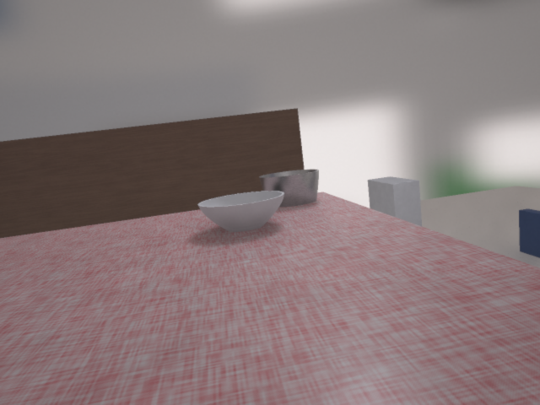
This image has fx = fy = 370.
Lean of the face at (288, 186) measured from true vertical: 10°
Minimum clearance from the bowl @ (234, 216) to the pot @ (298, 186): 90 mm
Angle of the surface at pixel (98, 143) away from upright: 0°
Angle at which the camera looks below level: 9°
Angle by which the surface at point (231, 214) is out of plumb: 34°
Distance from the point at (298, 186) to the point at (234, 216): 239 mm
